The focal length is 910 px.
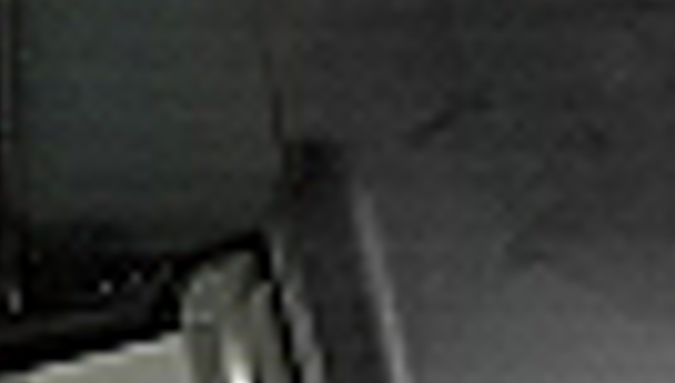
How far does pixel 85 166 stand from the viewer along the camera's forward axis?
18.84 inches

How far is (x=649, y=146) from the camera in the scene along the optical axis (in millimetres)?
382

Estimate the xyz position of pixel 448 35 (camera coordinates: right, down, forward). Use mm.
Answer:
(50, -71, 416)

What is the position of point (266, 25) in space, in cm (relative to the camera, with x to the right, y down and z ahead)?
(-3.4, -8.1, 44.8)

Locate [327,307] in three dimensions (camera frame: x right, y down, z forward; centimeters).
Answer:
(-0.4, 5.2, 40.2)

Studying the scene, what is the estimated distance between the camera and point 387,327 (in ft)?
1.310

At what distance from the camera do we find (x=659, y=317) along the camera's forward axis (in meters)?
0.367

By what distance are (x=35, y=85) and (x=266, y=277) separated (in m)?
0.197

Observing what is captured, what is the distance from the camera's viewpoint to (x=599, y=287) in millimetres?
377

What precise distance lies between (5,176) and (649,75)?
0.335 metres

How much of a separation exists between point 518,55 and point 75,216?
238 millimetres

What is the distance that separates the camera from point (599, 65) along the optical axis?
1.290ft

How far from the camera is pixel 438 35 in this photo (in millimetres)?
418

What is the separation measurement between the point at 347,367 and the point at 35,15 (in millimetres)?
273

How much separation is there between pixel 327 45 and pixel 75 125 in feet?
0.483

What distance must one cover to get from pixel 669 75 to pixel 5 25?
1.184 feet

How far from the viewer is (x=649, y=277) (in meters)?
0.372

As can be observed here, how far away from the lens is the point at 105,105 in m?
0.480
